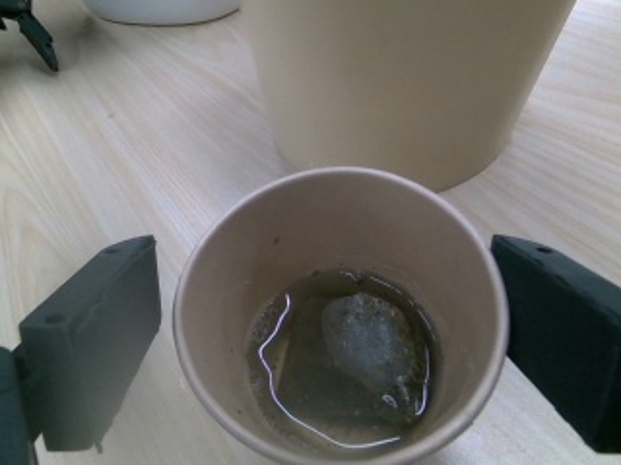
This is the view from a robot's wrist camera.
- I'd like the distance from the camera to the tea bag seen at (367, 343).
Options: 76mm | 222mm | 380mm | 130mm
- 130mm
- Order the surface at (24, 28) and the surface at (18, 154) by distance to the camera: which is closest?
Options: the surface at (24, 28) | the surface at (18, 154)
- the surface at (18, 154)
- From this vantage point, how far off is the surface at (371, 115)?
Options: 170mm | 102mm
- 170mm
- What distance separates the surface at (39, 372) from the camera?
Options: 182mm | 61mm | 127mm | 88mm
- 61mm
- quick check: the surface at (585, 425) or the surface at (612, 279) closer to cam?
Options: the surface at (585, 425) | the surface at (612, 279)
- the surface at (585, 425)
- Report the depth value at the surface at (121, 117).
Options: 283mm | 575mm | 1171mm
- 283mm
